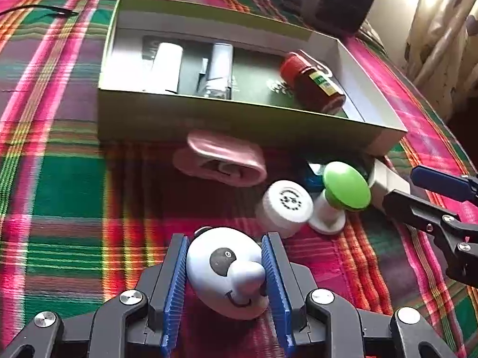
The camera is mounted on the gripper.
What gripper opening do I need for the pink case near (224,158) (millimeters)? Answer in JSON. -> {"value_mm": 25}
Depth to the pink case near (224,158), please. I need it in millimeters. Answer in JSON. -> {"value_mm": 145}
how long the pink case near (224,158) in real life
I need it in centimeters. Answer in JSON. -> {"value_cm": 5.0}
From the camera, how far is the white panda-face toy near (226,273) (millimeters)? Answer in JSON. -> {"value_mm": 104}
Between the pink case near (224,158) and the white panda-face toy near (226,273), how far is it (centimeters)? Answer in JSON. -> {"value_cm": 6.1}
